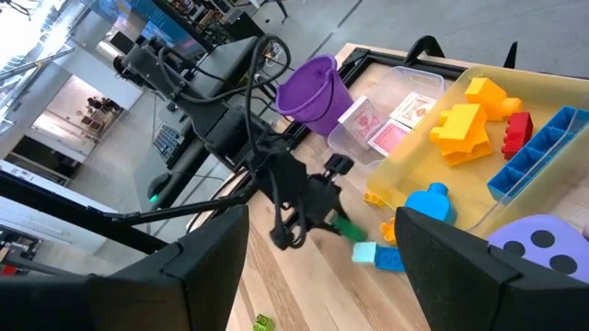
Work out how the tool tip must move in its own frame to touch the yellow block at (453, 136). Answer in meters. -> 0.210 m to the right, 0.050 m down and 0.309 m forward
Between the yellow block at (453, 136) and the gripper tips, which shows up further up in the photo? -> the yellow block at (453, 136)
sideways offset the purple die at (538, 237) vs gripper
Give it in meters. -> 0.217 m to the right
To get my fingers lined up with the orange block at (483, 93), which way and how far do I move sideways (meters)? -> 0.262 m to the right
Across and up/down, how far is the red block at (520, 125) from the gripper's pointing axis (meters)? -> 0.288 m to the right and 0.031 m down
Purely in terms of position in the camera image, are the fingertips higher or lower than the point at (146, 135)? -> lower
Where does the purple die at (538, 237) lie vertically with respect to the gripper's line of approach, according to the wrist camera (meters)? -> 0.103 m down
